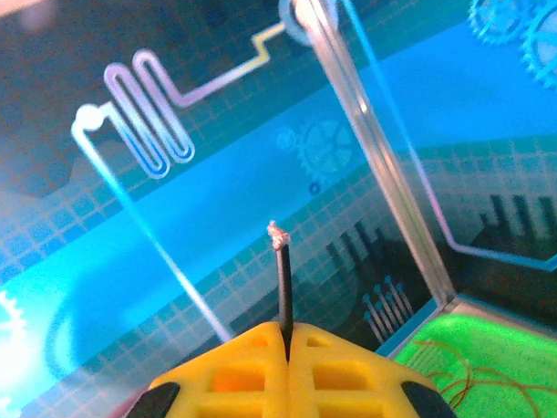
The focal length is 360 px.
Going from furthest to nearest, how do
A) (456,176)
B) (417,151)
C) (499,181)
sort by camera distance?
(417,151) > (456,176) > (499,181)

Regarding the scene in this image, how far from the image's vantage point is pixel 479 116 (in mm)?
567

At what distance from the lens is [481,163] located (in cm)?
61.6

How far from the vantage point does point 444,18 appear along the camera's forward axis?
0.524m

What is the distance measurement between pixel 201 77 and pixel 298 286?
0.462 m

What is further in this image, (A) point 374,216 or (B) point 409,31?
(A) point 374,216

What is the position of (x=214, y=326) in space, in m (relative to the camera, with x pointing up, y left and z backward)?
(-0.233, 0.127, -0.708)

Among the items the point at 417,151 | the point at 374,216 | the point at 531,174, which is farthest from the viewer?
the point at 374,216

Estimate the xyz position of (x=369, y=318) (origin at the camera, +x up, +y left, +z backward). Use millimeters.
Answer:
(-264, -219, -852)

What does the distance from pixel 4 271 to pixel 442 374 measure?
806mm

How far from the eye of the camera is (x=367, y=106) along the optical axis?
2.497 ft

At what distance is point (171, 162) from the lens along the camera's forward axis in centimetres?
65.2

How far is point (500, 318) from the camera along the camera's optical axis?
769 millimetres

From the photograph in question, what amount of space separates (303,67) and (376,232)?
1.324 feet

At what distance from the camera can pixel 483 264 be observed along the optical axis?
0.754 metres

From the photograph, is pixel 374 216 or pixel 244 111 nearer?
pixel 244 111

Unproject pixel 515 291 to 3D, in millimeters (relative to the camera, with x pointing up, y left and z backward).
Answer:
(-170, -489, -722)

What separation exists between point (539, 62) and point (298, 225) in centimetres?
48.1

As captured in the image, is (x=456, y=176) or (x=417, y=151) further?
(x=417, y=151)

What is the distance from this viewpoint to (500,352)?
2.063ft

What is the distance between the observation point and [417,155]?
0.736 meters

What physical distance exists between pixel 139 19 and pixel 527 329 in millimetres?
947

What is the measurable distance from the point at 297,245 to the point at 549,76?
0.504 m
